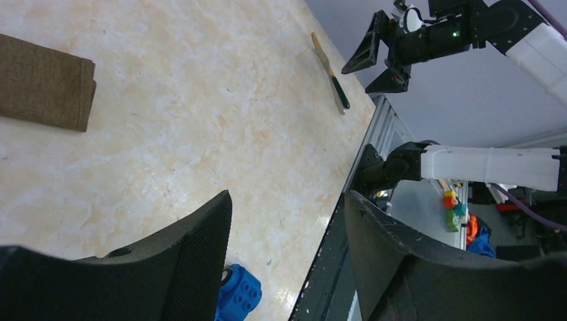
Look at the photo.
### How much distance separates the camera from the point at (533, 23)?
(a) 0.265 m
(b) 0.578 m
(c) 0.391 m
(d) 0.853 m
(c) 0.391 m

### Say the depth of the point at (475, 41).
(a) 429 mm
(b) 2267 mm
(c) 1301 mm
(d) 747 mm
(a) 429 mm

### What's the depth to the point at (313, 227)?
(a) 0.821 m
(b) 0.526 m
(b) 0.526 m

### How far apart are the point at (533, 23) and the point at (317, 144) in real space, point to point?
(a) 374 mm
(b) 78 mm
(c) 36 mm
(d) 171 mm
(a) 374 mm

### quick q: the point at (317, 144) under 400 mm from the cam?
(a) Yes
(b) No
(b) No

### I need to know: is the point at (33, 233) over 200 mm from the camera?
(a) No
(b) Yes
(b) Yes

